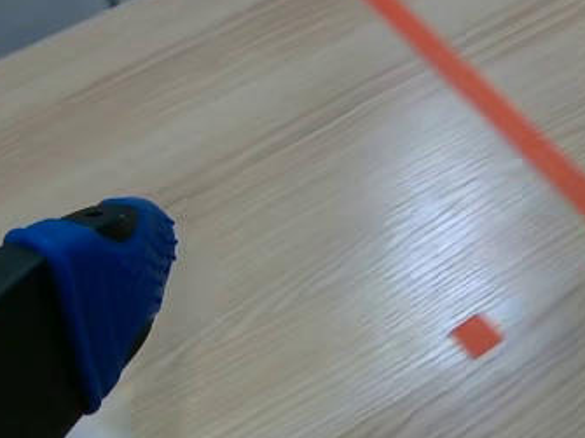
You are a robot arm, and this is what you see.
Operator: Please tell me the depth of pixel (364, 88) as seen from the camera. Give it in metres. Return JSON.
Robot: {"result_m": 0.464}
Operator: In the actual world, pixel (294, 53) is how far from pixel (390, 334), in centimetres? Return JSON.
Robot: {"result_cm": 23.1}
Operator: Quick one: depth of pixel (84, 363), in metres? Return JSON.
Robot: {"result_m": 0.100}
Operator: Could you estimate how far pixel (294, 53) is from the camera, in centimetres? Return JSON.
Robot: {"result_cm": 49.7}
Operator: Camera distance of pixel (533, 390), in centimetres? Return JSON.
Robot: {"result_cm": 33.0}
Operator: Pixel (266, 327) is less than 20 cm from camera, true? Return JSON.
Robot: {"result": false}
